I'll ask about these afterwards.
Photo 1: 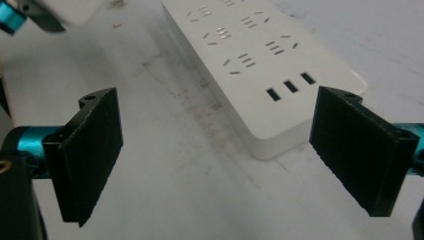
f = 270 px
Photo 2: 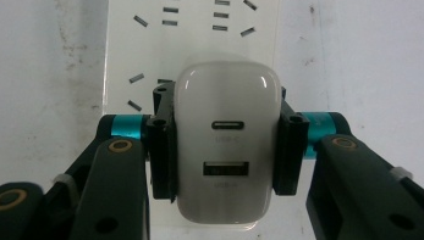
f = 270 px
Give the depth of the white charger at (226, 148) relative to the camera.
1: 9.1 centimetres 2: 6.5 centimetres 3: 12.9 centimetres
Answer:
1
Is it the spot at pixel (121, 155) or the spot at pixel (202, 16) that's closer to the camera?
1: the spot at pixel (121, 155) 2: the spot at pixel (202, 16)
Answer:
1
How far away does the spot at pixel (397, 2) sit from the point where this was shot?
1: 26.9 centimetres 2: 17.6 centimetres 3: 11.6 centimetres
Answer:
2
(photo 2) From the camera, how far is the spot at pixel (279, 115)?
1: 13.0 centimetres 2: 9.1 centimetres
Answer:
2
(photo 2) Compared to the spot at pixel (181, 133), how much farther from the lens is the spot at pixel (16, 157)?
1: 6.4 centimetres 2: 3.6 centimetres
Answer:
1
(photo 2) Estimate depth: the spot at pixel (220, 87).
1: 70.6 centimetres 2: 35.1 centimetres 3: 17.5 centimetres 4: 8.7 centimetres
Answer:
4
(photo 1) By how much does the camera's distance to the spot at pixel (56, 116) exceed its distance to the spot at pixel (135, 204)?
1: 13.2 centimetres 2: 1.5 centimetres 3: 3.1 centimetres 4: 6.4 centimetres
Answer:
4
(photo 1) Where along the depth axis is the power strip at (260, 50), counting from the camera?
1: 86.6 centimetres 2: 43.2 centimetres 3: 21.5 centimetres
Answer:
3
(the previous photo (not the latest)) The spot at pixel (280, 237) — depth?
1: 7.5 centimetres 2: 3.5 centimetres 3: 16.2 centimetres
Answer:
3
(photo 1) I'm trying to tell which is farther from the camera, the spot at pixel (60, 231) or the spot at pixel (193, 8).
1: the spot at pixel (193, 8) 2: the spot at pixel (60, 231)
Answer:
1
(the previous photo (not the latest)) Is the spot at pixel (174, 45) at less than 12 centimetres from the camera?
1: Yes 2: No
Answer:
2
